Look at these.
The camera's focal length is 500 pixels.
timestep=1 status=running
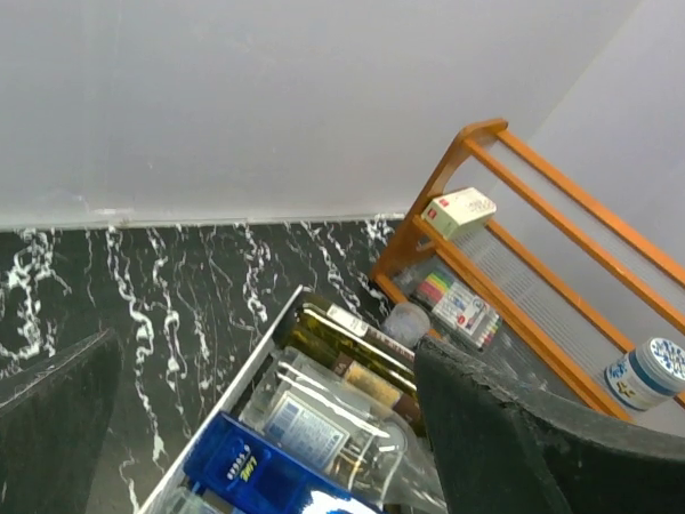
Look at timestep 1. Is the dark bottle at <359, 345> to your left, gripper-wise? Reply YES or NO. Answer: NO
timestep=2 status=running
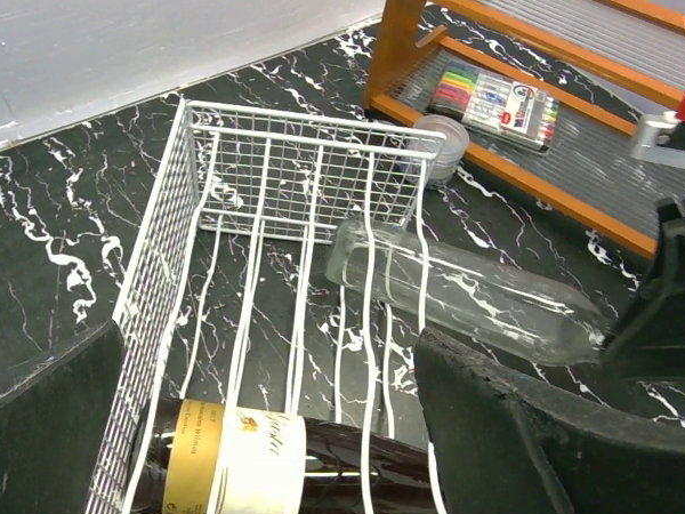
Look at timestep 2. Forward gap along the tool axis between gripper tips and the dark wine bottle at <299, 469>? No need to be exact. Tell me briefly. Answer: About 19 millimeters along the axis.
